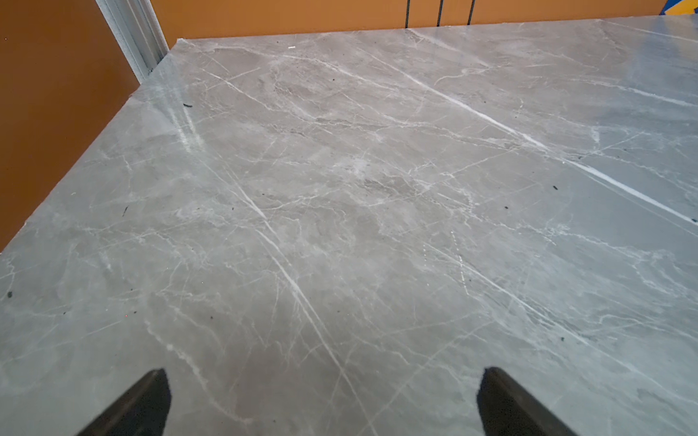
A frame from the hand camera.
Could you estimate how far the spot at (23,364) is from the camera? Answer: 17 cm
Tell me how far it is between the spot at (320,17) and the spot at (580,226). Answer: 34 cm
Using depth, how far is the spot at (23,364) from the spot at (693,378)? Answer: 33 cm
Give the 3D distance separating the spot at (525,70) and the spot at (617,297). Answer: 22 cm
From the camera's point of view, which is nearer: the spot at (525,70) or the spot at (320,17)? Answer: the spot at (525,70)
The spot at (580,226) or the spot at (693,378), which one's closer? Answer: the spot at (693,378)
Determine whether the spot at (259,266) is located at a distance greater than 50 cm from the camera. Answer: nope
